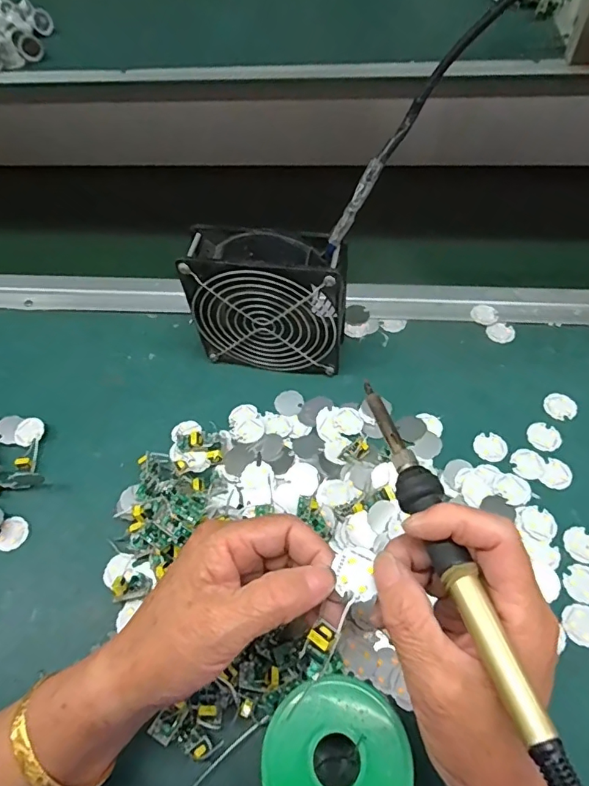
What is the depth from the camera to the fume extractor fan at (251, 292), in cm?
39.2
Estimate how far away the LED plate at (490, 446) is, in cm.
37.4
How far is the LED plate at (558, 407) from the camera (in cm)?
38.9
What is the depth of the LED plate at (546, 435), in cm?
37.5
